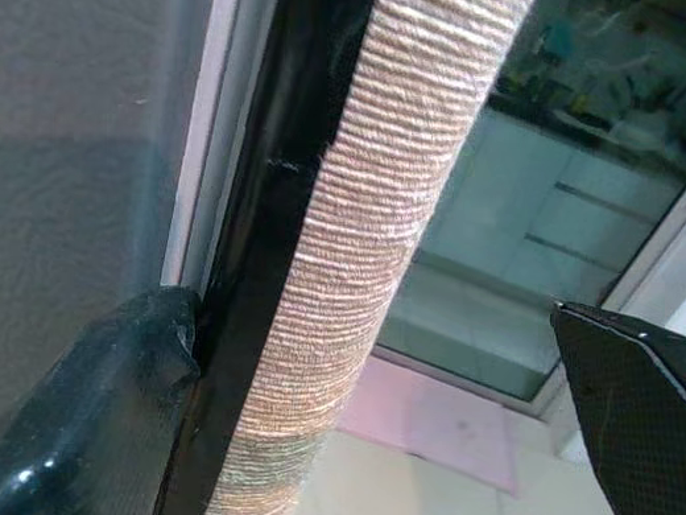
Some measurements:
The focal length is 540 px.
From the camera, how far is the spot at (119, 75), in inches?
3.1 in
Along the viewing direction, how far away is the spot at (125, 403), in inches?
2.6 in
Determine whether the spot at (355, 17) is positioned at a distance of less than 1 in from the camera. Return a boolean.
false
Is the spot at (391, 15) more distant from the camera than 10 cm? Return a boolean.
false
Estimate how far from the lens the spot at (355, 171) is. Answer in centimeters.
7.6 cm
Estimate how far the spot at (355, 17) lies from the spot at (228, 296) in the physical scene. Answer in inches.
1.8 in
